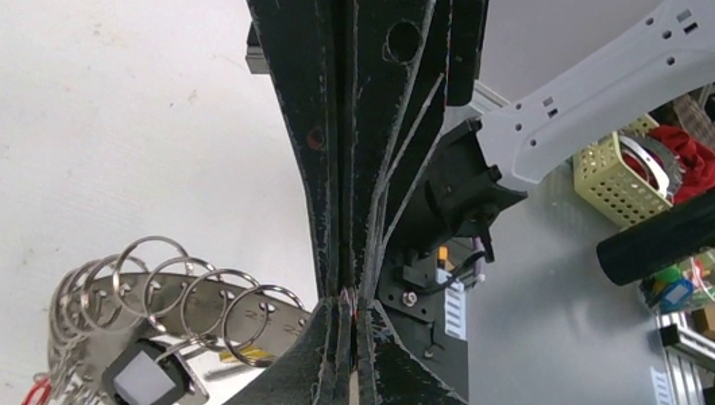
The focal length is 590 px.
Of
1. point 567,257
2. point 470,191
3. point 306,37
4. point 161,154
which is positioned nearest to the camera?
point 306,37

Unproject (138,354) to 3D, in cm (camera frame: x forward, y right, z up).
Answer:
(17.5, -6.6, -4.6)

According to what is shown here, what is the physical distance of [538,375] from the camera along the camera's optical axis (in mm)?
628

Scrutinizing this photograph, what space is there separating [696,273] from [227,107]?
2.140 feet

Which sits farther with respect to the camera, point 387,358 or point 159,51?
point 159,51

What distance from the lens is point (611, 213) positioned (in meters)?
0.867

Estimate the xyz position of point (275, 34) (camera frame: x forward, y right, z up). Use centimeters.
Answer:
(14.3, -2.0, 4.0)

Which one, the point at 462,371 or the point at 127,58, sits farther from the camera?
the point at 462,371

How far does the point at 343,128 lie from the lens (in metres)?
0.151

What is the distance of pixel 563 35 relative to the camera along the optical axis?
0.777 m

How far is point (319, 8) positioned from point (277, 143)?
43.9 centimetres

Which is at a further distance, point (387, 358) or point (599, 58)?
point (599, 58)

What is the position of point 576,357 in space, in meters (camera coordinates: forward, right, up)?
(0.683, 0.260, -0.184)

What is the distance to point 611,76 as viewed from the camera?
1.485 feet

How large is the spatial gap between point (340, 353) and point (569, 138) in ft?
1.407

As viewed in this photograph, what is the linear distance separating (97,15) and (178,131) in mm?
125

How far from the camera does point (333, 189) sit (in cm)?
15.5

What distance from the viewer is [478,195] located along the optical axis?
0.522 meters

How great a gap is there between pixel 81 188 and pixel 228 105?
16.9cm

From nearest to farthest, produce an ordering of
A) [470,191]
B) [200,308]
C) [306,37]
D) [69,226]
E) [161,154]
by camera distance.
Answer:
[306,37], [200,308], [69,226], [161,154], [470,191]

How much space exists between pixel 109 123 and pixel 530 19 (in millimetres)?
537

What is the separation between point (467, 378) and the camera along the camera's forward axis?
1.841 ft

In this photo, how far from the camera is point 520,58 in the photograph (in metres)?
0.811
